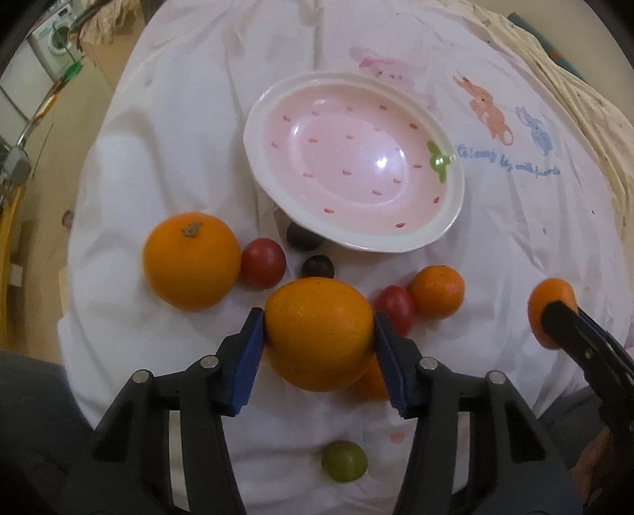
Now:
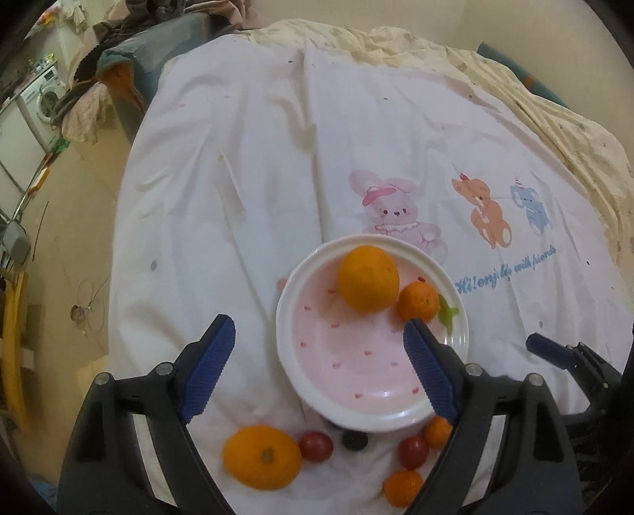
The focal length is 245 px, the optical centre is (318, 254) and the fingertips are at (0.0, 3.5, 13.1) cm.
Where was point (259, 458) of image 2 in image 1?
[182, 231]
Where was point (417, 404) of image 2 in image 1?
[403, 234]
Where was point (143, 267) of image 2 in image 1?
[138, 87]
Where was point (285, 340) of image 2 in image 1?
[254, 134]
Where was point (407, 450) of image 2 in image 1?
[388, 305]
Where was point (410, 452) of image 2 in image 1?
[391, 310]
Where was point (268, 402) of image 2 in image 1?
[220, 196]
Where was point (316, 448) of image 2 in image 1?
[263, 259]
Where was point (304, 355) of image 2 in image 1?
[273, 154]
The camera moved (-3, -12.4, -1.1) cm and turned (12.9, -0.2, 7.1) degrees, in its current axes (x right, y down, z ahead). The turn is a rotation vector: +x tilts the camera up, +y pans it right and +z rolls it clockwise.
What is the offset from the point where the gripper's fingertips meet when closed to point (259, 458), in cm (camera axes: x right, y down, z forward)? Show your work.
In image 1: (182, 231)
Lens distortion: too large to triangulate
Depth ≈ 12.6 cm
Right of the camera ≈ -4.2 cm
Down from the camera ≈ 14.6 cm
From the fingertips = (right, down, depth) − fingertips = (-4.2, 14.6, 12.6) − (0.0, 3.5, 13.1) = (-4.2, 11.1, -0.5) cm
Would closing now pinch that exact spot? no
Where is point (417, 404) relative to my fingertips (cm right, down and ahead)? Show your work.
In image 1: (403, 234)
Lens distortion: too large to triangulate
Depth ≈ 18.4 cm
Right of the camera ≈ 9.2 cm
Down from the camera ≈ 14.0 cm
From the fingertips = (right, down, depth) − fingertips = (9.2, 14.0, 18.4) − (0.0, 3.5, 13.1) = (9.2, 10.5, 5.3) cm
Would closing now pinch that exact spot? no
